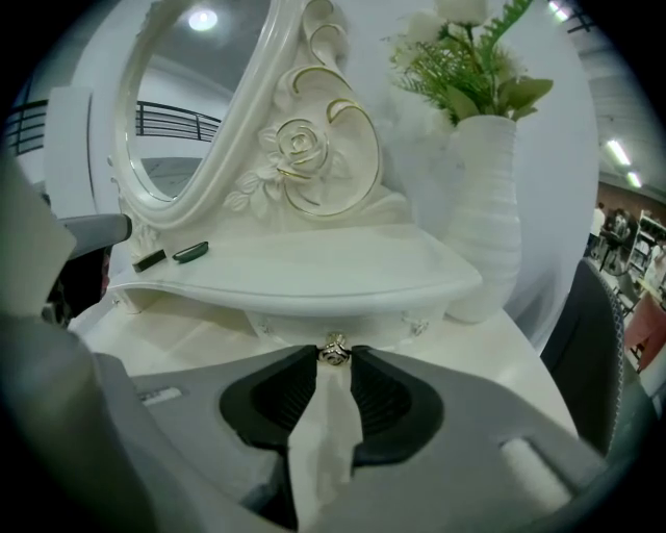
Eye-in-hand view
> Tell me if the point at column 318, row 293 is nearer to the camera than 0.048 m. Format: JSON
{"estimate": false}
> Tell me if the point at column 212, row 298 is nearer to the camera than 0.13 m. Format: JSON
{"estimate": true}
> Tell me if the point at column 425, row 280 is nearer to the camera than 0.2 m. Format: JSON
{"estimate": true}
